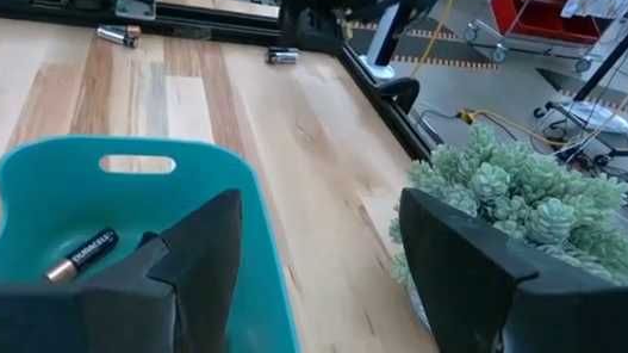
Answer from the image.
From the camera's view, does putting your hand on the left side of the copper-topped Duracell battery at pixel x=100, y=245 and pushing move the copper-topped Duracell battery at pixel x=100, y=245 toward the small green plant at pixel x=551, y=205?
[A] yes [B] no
[A]
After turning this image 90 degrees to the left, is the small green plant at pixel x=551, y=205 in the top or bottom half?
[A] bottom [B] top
[B]
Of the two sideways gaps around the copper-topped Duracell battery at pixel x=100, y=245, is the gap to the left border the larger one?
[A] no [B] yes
[A]
